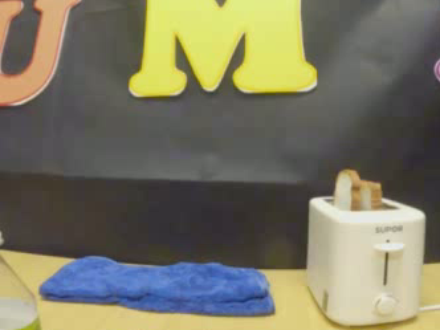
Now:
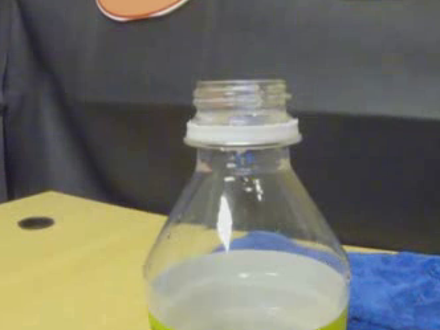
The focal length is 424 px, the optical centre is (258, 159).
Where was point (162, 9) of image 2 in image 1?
[17, 101]
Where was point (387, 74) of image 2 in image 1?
[164, 152]
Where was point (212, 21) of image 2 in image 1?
[54, 111]
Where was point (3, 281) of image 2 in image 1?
out of view
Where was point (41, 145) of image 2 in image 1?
out of view
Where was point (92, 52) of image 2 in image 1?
out of view
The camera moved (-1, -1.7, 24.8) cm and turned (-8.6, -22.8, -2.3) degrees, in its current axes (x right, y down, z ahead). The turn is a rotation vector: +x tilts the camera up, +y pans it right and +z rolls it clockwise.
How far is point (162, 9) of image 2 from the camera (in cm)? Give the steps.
Same point in image 1: (17, 101)
Lens distortion: too large to triangulate
Estimated depth: about 56.5 cm
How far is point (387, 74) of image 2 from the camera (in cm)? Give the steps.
Same point in image 1: (164, 152)
Lens distortion: too large to triangulate
Estimated depth: about 40.9 cm
